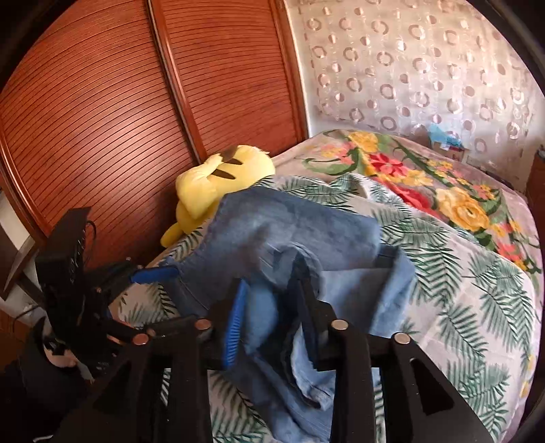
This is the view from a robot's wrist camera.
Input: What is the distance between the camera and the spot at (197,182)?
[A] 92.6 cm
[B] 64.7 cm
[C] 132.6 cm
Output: [B] 64.7 cm
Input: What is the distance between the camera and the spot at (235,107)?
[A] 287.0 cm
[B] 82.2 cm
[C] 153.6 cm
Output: [B] 82.2 cm
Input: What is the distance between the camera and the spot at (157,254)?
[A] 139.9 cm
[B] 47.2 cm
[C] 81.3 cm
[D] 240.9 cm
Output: [C] 81.3 cm
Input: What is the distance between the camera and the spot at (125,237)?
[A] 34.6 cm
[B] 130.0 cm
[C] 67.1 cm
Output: [C] 67.1 cm
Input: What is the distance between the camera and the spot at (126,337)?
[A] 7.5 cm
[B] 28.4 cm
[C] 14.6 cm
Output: [C] 14.6 cm
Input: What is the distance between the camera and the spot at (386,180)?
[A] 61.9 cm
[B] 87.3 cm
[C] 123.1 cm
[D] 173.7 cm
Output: [B] 87.3 cm
